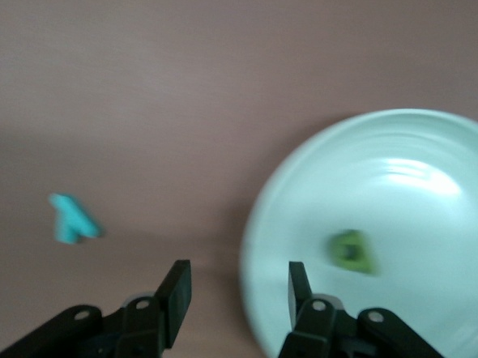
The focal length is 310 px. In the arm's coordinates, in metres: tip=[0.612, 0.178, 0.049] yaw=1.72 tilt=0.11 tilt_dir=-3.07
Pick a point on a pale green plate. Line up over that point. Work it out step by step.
Pale green plate: at (422, 181)
Going straight down, the gripper lands at: (244, 249)
Gap right in the picture ≈ 0.121 m
Gap up in the picture ≈ 0.046 m
Picture right, in the arm's axes = (cos(yaw), sin(yaw)) = (cos(1.72), sin(1.72)) = (-0.149, 0.989)
Picture up, in the arm's axes = (-sin(yaw), cos(yaw)) = (-0.989, -0.149)
Move = gap right × picture right + gap up × picture up = 0.121 × (-0.149, 0.989) + 0.046 × (-0.989, -0.149) = (-0.064, 0.113) m
Target = tip + move = (0.612, 0.178) + (-0.064, 0.113) = (0.548, 0.291) m
Length of the move = √((-0.064)² + 0.113²) = 0.130 m
Lined up before moving (within 0.02 m)? 0.130 ≥ 0.02, so no
